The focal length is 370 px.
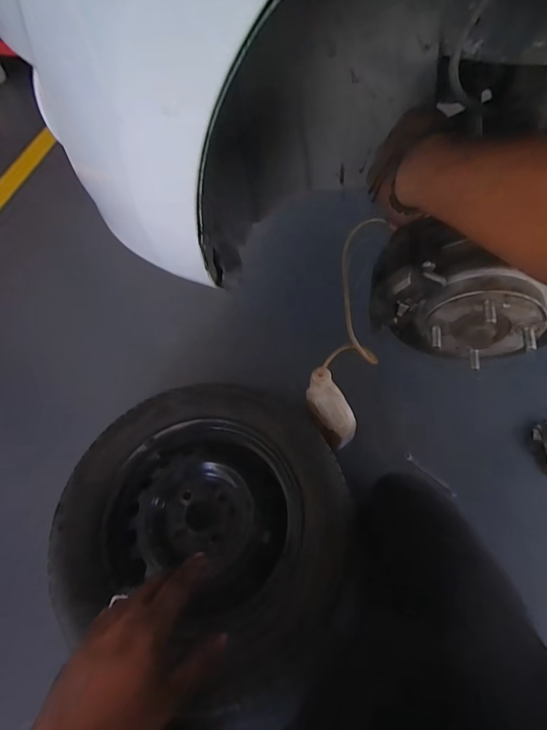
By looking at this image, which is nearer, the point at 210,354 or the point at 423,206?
the point at 423,206

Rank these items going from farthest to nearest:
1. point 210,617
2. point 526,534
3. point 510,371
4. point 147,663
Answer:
point 510,371
point 526,534
point 210,617
point 147,663

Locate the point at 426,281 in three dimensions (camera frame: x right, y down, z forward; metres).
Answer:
(0.172, -0.094, 0.415)

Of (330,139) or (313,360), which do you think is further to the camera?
(313,360)

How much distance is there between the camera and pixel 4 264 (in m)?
1.171

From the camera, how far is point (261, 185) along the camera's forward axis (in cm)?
58.2

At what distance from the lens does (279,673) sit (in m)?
0.594

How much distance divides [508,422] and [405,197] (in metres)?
0.785

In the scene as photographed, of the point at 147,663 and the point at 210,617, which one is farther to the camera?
the point at 210,617

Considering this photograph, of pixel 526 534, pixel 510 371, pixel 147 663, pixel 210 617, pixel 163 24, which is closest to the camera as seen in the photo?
pixel 147 663

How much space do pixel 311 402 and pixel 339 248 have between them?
1.254 ft

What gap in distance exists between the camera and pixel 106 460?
2.525ft

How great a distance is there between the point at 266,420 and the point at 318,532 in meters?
0.275

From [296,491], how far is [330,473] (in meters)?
0.078

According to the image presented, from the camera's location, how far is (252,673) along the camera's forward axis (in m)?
0.597

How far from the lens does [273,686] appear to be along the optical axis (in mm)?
584

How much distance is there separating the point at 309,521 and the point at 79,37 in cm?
75.0

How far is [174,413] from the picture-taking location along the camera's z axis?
0.821 metres

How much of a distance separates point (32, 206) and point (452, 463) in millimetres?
1492

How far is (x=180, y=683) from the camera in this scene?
283 mm

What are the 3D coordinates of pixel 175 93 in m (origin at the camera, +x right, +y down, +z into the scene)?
(-0.124, -0.343, 0.466)

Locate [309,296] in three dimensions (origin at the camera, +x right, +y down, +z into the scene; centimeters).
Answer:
(9.1, -17.2, 92.7)

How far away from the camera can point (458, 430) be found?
922mm
